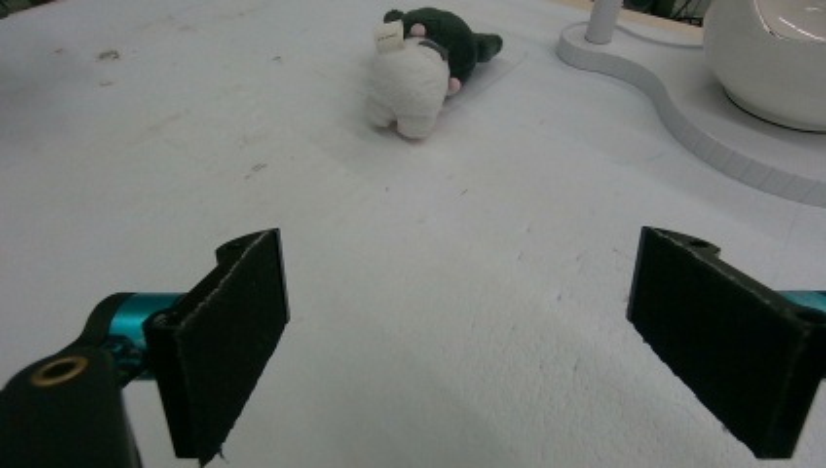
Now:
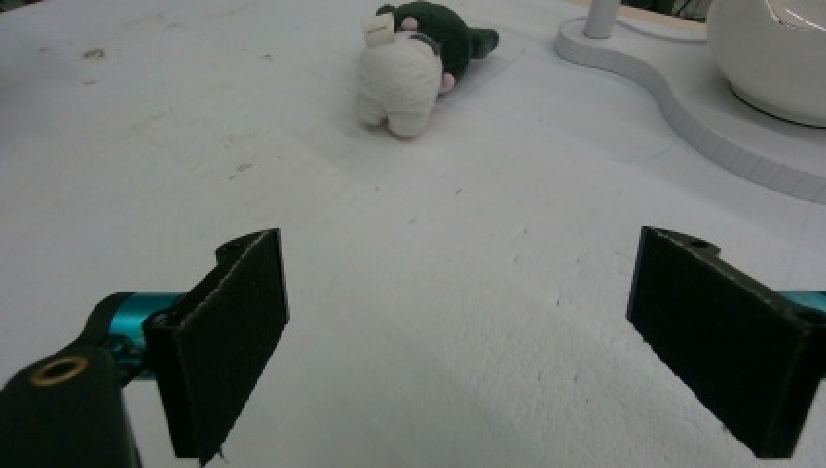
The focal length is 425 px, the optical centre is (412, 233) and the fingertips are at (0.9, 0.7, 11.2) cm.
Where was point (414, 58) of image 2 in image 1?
[423, 64]
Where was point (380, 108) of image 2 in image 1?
[390, 111]
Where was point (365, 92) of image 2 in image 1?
[375, 96]
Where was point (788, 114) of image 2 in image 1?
[779, 118]
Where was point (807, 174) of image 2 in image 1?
[796, 176]
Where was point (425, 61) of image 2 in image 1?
[433, 67]
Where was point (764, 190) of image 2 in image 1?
[756, 191]
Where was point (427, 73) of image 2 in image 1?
[435, 78]
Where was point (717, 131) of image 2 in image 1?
[712, 135]
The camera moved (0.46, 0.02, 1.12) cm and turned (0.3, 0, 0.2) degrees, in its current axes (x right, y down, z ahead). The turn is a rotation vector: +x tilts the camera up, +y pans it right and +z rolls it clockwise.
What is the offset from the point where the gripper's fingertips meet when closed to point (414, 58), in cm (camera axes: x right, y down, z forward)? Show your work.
Same point in image 1: (423, 64)
Lens distortion: small
Without the rotation = (423, 64) rotated by (-0.3, 0, -0.2) degrees = (422, 67)
Shift in y = 67 − 58 = 9 px, too small to triangulate
Depth by eye ≈ 22.9 cm
Right of the camera = (x − centre x) × depth / focal length = (414 − 412) × 22.9 / 425 = 0.1 cm
Down from the camera = (y − centre y) × depth / focal length = (58 − 233) × 22.9 / 425 = -9.4 cm
From the fingertips = (right, down, depth) − fingertips = (0.1, -9.4, 22.9) − (0.9, 0.7, 11.2) = (-0.8, -10.1, 11.7) cm
Between the fingers? no
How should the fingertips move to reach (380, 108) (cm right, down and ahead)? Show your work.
Same point in image 1: (390, 111)
Lens distortion: small, but there's too little parallax to triangulate reliably
Depth by eye ≈ 24.8 cm
Right of the camera = (x − centre x) × depth / focal length = (380 − 412) × 24.8 / 425 = -1.9 cm
Down from the camera = (y − centre y) × depth / focal length = (108 − 233) × 24.8 / 425 = -7.3 cm
From the fingertips = (right, down, depth) − fingertips = (-1.9, -7.3, 24.8) − (0.9, 0.7, 11.2) = (-2.8, -8.0, 13.6) cm
Between the fingers? no
